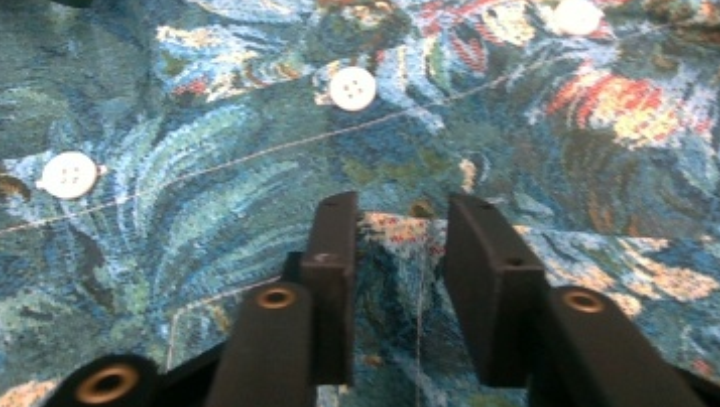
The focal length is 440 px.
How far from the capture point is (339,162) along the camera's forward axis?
11.8 cm

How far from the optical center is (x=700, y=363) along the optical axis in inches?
4.07

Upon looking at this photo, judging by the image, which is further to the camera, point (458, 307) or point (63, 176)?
point (63, 176)

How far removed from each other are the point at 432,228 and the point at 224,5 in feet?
0.303

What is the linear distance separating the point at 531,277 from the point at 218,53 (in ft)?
0.348

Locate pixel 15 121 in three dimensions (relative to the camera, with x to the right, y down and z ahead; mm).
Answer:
(-95, -22, 118)

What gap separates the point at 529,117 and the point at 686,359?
70 millimetres

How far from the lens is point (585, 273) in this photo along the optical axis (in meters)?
0.109

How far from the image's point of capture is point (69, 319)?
105 millimetres

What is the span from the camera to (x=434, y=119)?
0.122 metres

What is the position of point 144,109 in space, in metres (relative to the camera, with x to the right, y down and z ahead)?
(-0.060, -0.026, 0.121)

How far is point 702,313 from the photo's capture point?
4.18 inches

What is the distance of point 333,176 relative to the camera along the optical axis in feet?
0.383

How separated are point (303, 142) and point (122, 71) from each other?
5.8 cm

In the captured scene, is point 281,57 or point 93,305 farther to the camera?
point 281,57

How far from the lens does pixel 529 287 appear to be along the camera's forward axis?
68mm

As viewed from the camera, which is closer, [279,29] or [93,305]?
[93,305]
